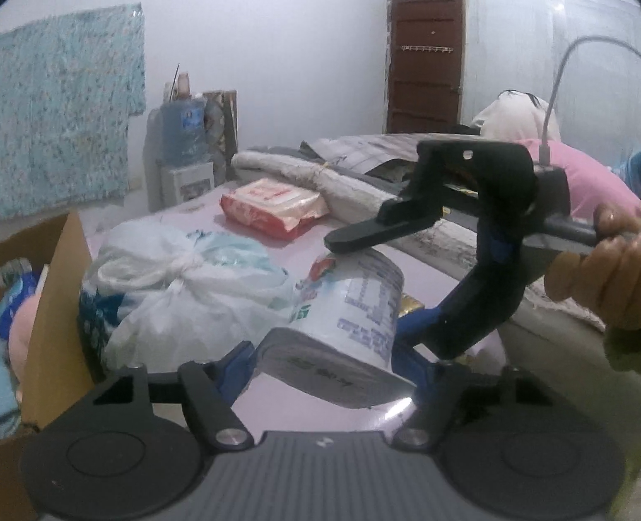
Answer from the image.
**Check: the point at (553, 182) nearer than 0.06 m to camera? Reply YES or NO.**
NO

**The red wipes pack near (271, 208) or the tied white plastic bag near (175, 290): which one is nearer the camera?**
The tied white plastic bag

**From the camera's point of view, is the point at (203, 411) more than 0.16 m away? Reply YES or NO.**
NO

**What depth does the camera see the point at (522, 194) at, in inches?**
5.7 in

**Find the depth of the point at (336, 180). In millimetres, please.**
520 mm

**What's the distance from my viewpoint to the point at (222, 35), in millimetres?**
1558 mm

